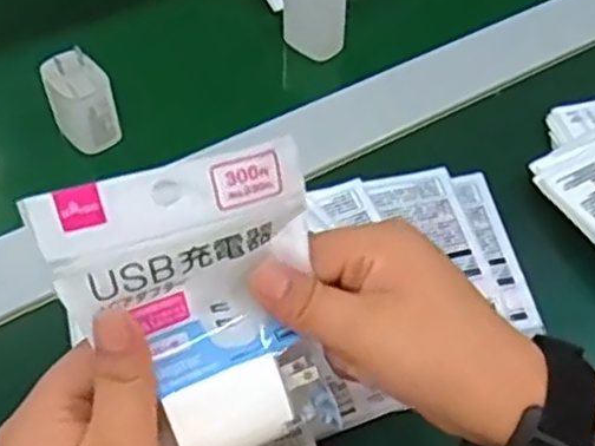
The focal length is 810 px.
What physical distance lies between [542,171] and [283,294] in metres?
0.22

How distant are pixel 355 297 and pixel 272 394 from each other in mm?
51

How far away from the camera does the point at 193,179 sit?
0.946 ft

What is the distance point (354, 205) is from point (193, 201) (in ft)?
0.62

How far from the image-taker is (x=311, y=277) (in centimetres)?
31.8

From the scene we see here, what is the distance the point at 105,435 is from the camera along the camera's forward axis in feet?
0.94

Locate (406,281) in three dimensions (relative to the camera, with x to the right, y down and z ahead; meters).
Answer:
(0.042, 0.023, 0.309)

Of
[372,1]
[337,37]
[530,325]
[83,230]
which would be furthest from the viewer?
[372,1]

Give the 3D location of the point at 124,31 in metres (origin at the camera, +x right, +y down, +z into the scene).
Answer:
(-0.154, -0.171, 0.734)

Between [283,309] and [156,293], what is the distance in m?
0.05

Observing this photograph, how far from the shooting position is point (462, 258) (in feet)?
1.46

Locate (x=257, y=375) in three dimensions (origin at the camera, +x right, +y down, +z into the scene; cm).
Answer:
(-1.5, 6.0, 31.6)

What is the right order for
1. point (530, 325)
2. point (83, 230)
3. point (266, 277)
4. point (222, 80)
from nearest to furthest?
point (83, 230) < point (266, 277) < point (530, 325) < point (222, 80)

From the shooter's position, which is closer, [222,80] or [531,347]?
[531,347]

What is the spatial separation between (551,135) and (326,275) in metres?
0.24

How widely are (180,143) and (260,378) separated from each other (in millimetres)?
468

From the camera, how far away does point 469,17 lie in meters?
1.52

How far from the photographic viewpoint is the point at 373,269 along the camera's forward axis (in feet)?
1.03

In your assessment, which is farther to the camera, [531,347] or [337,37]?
[337,37]

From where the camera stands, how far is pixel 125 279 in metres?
0.29

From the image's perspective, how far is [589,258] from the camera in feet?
1.43

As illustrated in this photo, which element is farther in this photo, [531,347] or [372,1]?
[372,1]

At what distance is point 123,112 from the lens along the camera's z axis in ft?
2.47
